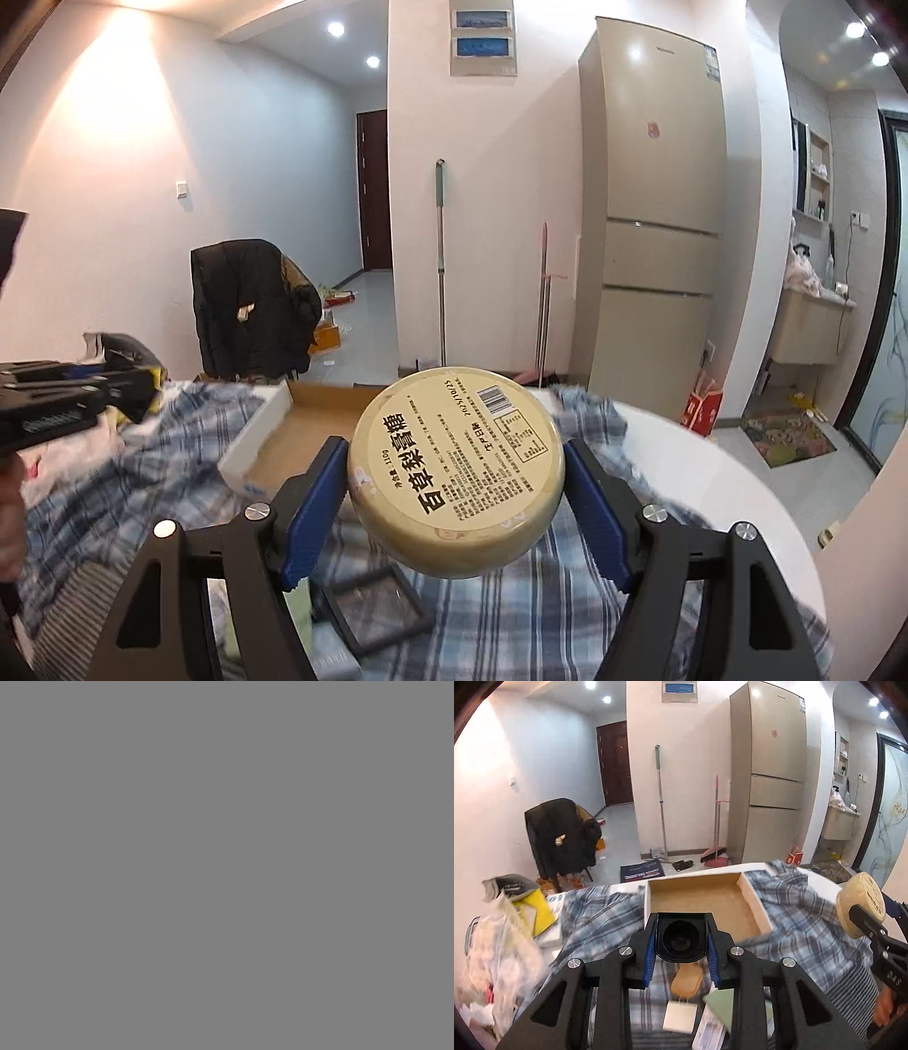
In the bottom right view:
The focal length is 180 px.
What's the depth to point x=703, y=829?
From where the picture was taken, point x=703, y=829 is about 1.760 metres away.
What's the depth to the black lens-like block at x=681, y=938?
From where the picture was taken, the black lens-like block at x=681, y=938 is about 0.101 metres away.
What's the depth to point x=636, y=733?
From where the picture was taken, point x=636, y=733 is about 1.143 metres away.
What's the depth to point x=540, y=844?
From where the picture was taken, point x=540, y=844 is about 1.036 metres away.
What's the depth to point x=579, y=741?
From where the picture was taken, point x=579, y=741 is about 2.149 metres away.
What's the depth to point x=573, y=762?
From where the picture was taken, point x=573, y=762 is about 2.124 metres away.
